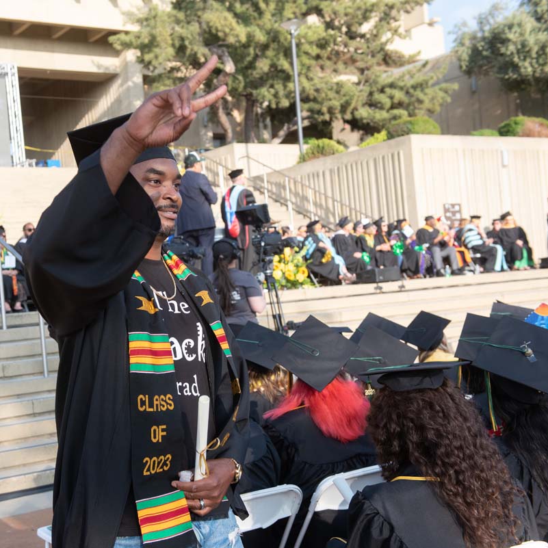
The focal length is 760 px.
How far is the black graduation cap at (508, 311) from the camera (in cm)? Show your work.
Endpoints: (491, 308), (530, 314)
Real span ≈ 30.5 cm
Span in pixels = √((530 − 491)² + (314 − 308)²) = 39 px
Depth = focal length × real span ÷ span in pixels = 760 × 30.5 ÷ 39 = 594.4 cm
